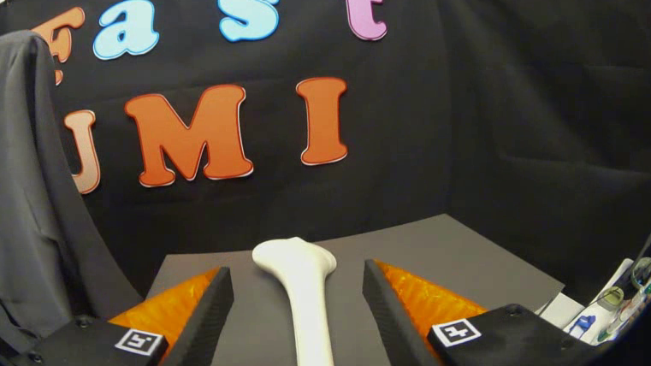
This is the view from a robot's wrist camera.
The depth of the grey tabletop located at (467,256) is 406 millimeters.
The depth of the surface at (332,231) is 1063 millimeters.
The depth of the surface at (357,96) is 942 millimeters.
